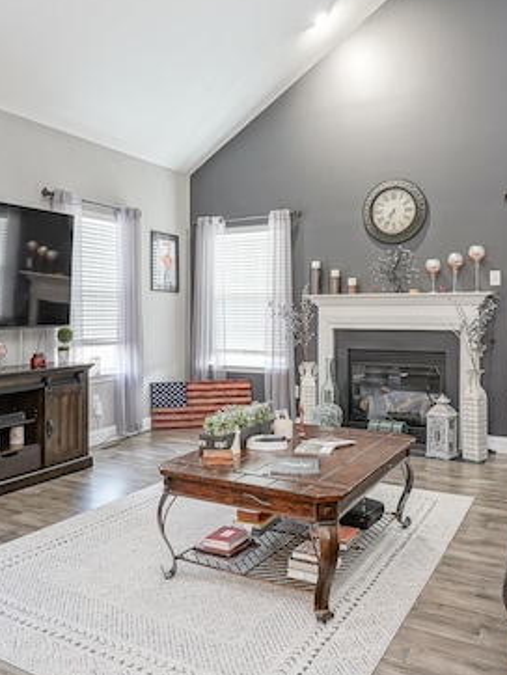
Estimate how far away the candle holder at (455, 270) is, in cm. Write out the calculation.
Edges: (453, 252), (457, 292)
True span: about 35.8 cm
Span in pixels = sqrt((457 - 453)^2 + (292 - 252)^2) = 40 px
Focal length: about 610 px
Distance = focal length * true span / span in pixels = 610 * 35.8 / 40 = 546.0 cm
